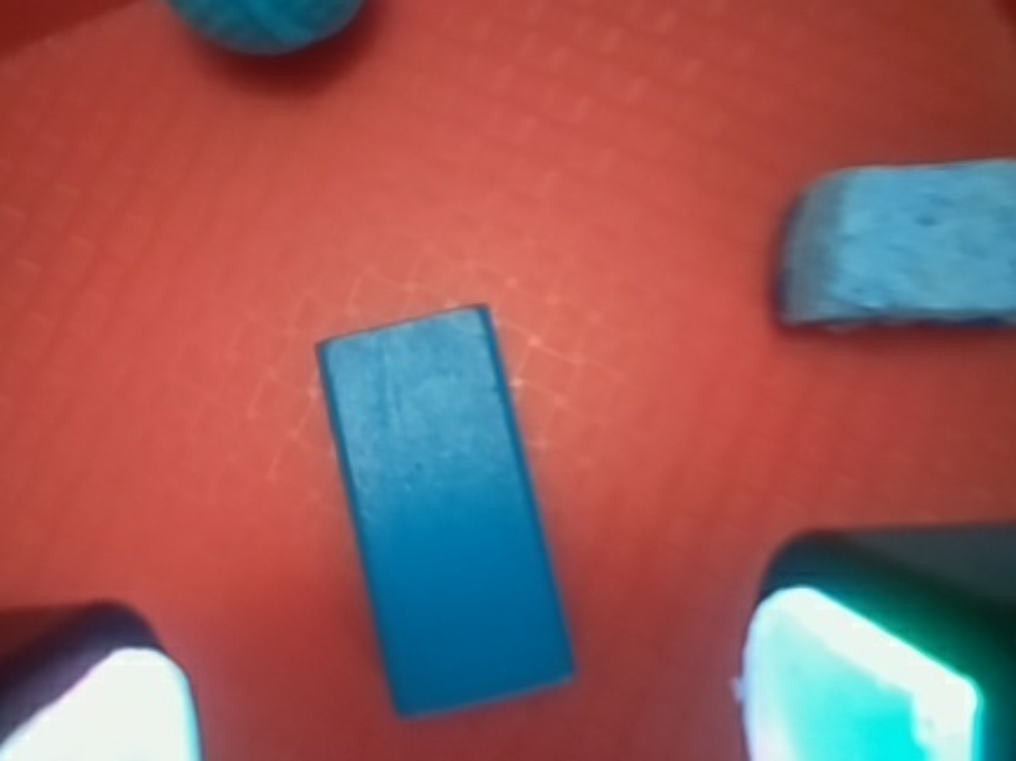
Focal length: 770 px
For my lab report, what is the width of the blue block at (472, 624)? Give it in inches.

about 1.1 inches

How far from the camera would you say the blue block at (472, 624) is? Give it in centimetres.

about 11.7 centimetres

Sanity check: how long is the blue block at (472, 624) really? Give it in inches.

about 2.3 inches

